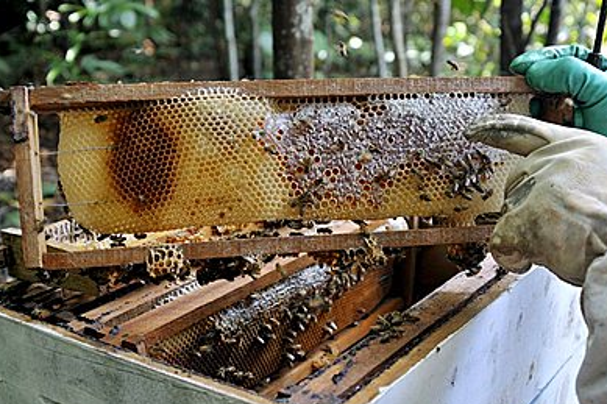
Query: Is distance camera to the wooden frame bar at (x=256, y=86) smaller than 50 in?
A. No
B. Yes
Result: B
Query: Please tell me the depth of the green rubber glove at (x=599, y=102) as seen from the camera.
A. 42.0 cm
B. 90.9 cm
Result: B
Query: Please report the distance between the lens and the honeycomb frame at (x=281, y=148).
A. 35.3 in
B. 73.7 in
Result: A
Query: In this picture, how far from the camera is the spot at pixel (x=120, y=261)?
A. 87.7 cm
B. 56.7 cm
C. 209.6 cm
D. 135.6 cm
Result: A
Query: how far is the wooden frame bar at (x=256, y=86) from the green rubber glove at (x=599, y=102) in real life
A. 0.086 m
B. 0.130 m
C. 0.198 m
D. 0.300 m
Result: D
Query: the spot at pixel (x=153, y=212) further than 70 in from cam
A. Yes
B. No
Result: B
